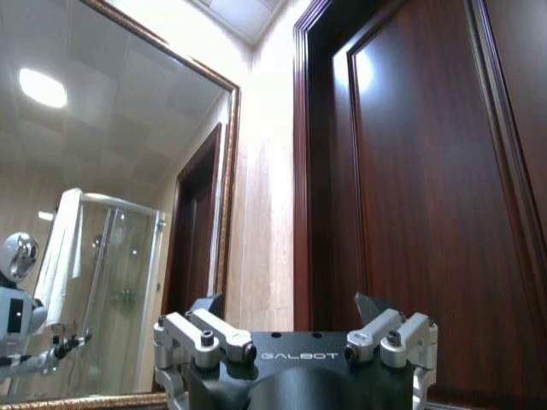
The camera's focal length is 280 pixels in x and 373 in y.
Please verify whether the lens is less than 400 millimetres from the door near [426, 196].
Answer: no
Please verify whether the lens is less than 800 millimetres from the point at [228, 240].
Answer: no
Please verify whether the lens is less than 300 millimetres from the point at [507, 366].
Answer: no
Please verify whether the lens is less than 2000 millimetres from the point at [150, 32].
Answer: yes
